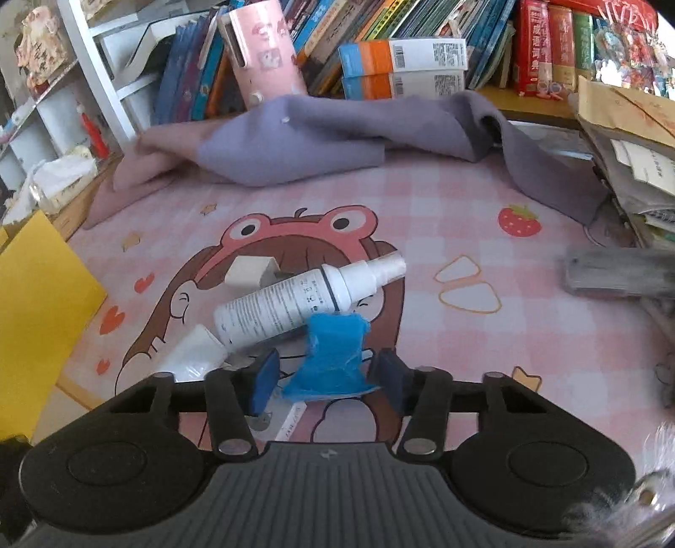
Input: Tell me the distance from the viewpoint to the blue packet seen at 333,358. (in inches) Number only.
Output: 5.3
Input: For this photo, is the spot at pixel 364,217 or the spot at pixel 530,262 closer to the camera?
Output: spot at pixel 530,262
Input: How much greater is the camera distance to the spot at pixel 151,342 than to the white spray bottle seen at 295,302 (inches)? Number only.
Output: 1.6
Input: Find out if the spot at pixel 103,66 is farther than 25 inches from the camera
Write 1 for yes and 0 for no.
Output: 0
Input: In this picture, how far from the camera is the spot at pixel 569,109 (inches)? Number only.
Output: 10.3
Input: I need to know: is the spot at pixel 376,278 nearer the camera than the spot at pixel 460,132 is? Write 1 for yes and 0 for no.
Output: 1
